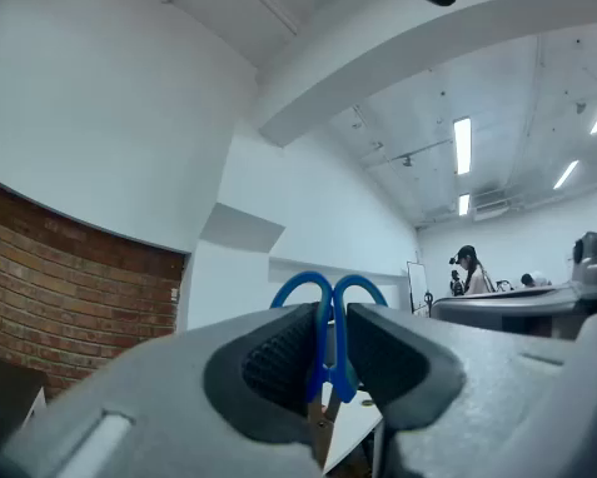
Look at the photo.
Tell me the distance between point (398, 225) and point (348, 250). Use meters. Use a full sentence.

The real-world distance between point (398, 225) and point (348, 250) is approximately 2.227 m.

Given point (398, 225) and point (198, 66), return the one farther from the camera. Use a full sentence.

Between point (398, 225) and point (198, 66), the greater distance from the camera belongs to point (398, 225).

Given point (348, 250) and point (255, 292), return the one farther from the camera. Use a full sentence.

Between point (348, 250) and point (255, 292), the object deeper in the scene is point (348, 250).

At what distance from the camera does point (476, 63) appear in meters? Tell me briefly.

The photo places point (476, 63) at a depth of 0.929 m.

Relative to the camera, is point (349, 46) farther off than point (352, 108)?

nope

